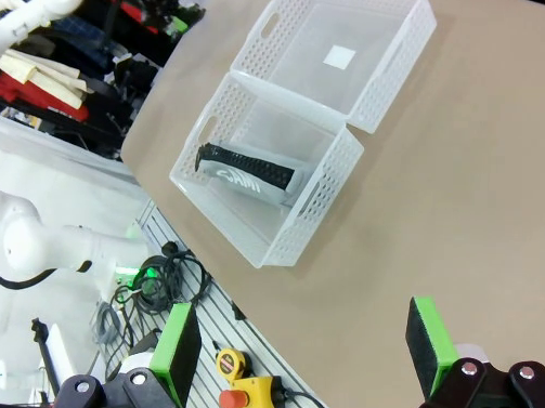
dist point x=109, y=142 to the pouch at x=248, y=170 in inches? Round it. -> Roughly 93 inches.
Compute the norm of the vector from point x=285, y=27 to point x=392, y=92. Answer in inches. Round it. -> Roughly 11 inches.
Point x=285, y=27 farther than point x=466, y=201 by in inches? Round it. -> Roughly 10 inches.
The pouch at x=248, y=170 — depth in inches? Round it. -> Roughly 20 inches.
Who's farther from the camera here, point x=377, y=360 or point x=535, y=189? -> Point x=377, y=360.
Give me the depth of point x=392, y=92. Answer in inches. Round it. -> Roughly 20 inches.
